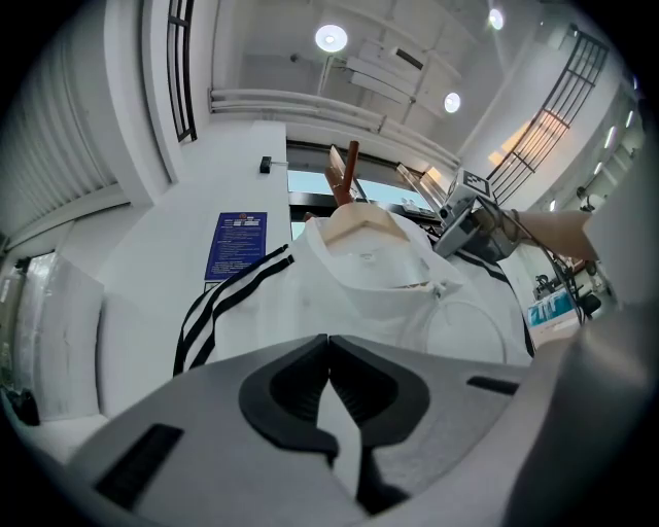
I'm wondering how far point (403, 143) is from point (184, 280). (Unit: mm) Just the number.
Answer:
4729
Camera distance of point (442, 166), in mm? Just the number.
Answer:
3763
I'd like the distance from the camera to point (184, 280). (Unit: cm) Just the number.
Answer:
60.2
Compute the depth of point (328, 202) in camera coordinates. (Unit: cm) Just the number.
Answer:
154.9
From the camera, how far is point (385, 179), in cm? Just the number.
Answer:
279.7
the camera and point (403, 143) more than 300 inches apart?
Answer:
No.
